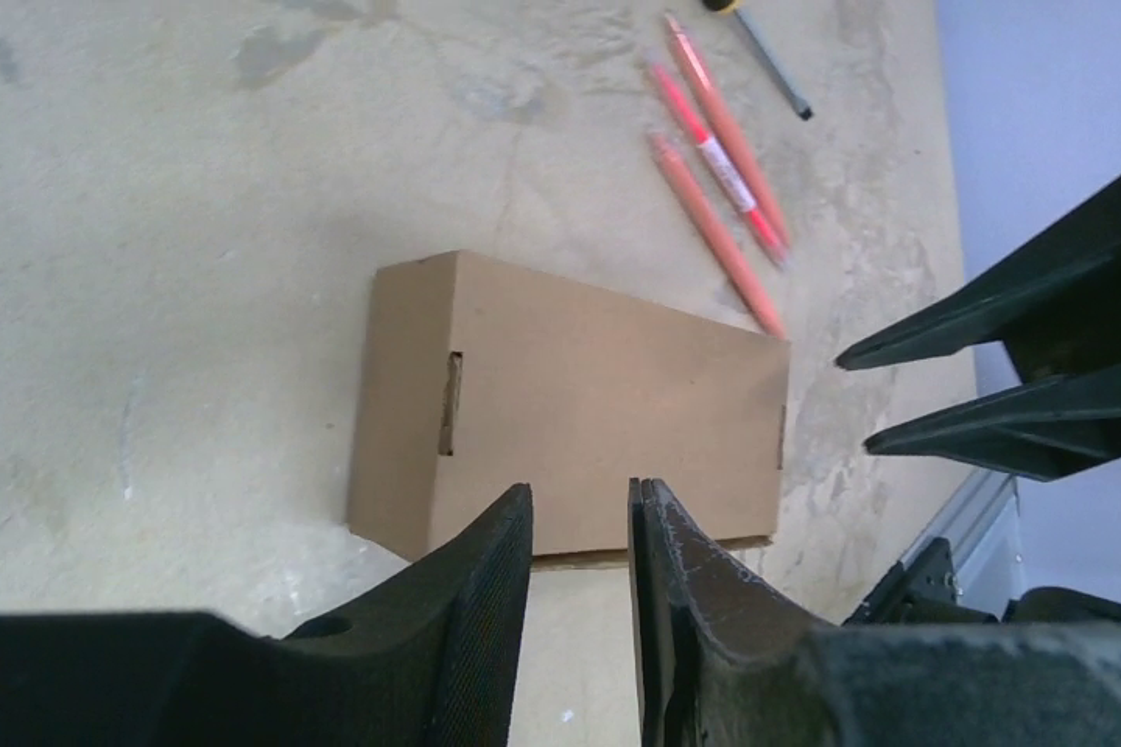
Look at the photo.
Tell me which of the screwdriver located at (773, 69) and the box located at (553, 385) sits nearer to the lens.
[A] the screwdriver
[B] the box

B

